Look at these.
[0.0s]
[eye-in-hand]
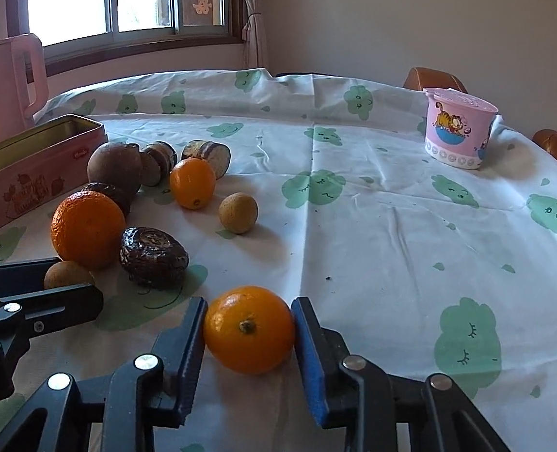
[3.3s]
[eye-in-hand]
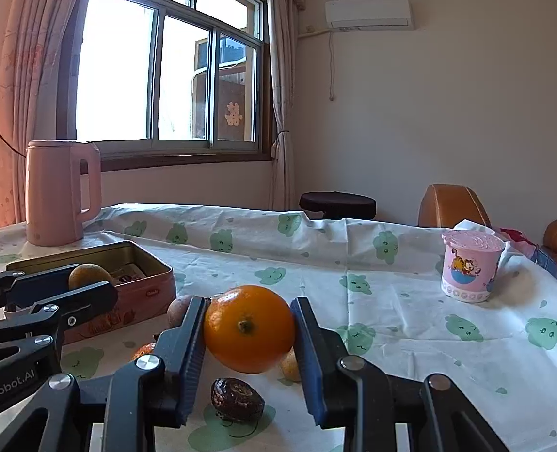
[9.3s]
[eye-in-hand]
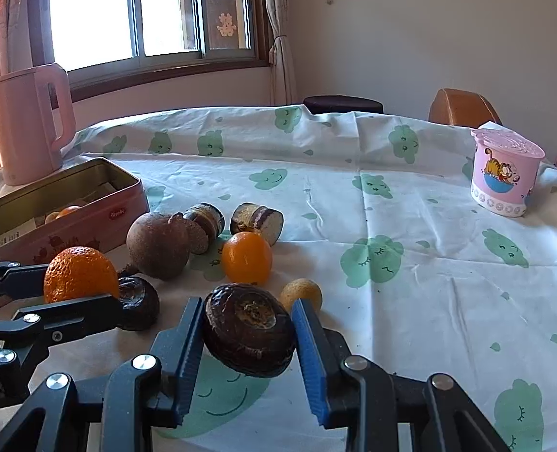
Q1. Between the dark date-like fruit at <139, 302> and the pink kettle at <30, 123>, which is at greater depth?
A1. The pink kettle

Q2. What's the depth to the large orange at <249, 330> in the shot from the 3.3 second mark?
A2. 9.2 cm

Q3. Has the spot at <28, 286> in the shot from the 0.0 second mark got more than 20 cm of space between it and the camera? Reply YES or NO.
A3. NO

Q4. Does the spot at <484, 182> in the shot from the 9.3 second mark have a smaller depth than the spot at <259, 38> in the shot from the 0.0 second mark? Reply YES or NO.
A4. YES

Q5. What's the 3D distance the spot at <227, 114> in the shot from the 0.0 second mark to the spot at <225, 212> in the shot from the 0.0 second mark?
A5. 28.6 cm

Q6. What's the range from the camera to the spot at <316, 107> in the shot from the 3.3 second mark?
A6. 260.3 cm

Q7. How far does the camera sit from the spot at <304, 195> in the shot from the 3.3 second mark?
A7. 234.4 cm

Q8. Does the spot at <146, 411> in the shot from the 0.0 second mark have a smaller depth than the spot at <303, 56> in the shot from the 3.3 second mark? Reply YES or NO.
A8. YES

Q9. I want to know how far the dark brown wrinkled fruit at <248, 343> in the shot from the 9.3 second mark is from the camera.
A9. 9.8 cm

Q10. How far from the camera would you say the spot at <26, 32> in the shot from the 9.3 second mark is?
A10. 66.8 cm

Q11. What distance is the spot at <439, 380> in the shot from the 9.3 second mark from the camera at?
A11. 6.8 cm

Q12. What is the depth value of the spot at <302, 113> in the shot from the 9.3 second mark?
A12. 43.2 cm

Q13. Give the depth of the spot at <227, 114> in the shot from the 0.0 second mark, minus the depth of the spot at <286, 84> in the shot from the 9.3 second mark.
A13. -182.0 cm

